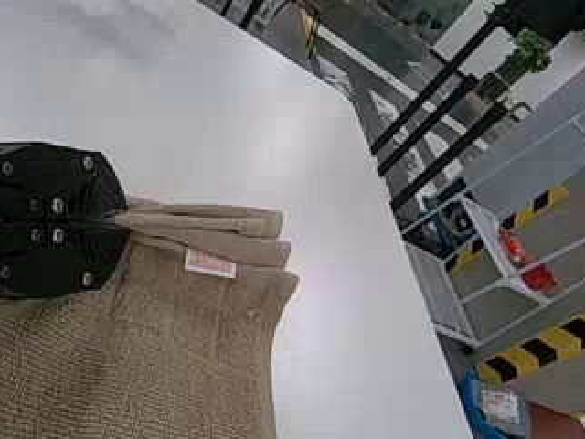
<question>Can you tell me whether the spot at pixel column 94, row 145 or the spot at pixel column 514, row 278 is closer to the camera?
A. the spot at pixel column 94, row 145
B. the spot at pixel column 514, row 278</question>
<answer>A</answer>
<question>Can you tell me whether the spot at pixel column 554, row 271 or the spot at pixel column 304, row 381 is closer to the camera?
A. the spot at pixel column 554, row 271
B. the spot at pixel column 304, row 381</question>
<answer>B</answer>
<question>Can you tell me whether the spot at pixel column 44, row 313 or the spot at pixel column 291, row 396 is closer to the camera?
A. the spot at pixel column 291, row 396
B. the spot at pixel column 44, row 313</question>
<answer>B</answer>
